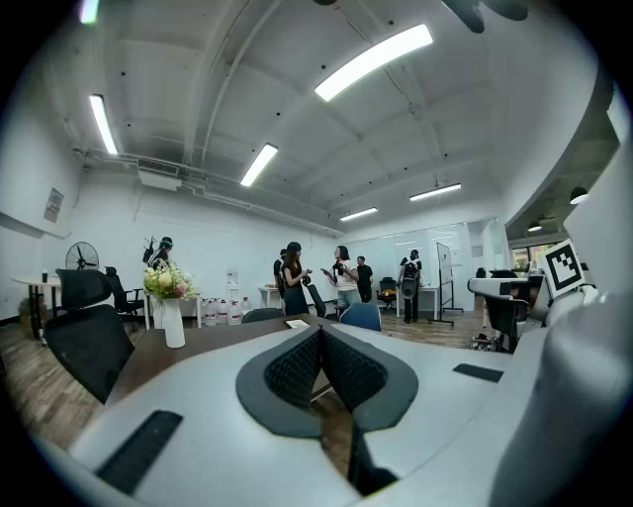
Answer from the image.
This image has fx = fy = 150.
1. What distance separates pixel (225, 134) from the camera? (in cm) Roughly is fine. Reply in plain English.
The depth of pixel (225, 134) is 201 cm.
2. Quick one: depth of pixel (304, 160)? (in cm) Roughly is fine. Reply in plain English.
Pixel (304, 160) sits 315 cm from the camera.
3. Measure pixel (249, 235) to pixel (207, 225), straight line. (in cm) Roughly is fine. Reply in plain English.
Measured in 3D, the distance from pixel (249, 235) to pixel (207, 225) is 106 cm.
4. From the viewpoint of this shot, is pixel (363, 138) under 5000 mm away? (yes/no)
Yes
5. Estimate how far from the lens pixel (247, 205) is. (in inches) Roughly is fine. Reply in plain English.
From the viewpoint of this photo, pixel (247, 205) is 130 in away.
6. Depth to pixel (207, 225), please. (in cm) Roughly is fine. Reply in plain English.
The z-distance from the camera to pixel (207, 225) is 295 cm.
